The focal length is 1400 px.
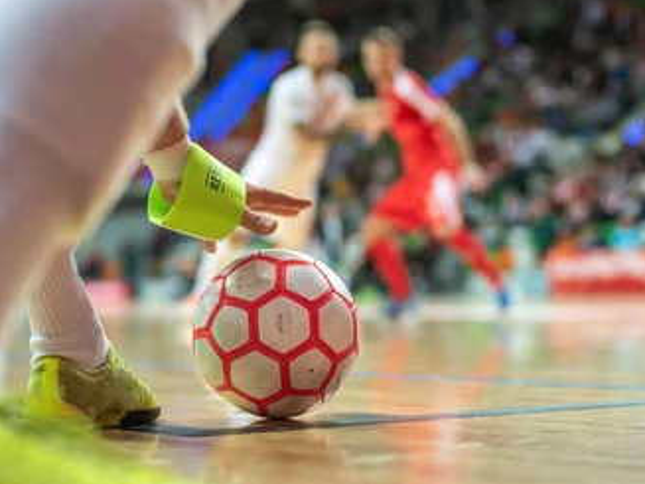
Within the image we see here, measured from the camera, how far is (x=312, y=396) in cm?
200

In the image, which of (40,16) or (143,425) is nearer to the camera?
(40,16)

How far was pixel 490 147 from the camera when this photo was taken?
17580mm

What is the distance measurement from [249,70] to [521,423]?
70.1ft

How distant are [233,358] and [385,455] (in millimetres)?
554

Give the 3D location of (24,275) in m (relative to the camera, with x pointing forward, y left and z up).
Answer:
(0.91, 0.19, -0.02)

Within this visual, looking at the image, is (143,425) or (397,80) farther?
(397,80)

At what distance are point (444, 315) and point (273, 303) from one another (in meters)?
6.40

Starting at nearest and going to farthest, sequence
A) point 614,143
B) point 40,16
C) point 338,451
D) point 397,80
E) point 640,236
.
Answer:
point 40,16 < point 338,451 < point 397,80 < point 640,236 < point 614,143

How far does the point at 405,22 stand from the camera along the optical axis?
72.0ft

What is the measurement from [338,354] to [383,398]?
1.22 ft

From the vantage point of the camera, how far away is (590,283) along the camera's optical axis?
13.8 m

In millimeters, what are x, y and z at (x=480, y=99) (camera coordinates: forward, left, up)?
(18903, -2122, 1908)

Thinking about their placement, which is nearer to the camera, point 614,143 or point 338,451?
point 338,451

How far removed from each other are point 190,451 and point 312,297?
1.79 ft

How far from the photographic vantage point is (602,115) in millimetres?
16608

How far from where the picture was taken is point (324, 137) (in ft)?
24.1

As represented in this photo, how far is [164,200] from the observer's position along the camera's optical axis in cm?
163

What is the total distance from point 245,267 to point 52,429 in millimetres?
1071

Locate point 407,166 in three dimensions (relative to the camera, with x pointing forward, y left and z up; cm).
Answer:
(878, -53, 47)

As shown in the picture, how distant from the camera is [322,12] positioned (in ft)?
76.2

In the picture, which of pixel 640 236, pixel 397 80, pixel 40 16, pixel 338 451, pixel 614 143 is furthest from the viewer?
pixel 614 143

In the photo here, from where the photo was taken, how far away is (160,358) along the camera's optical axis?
3.90 meters
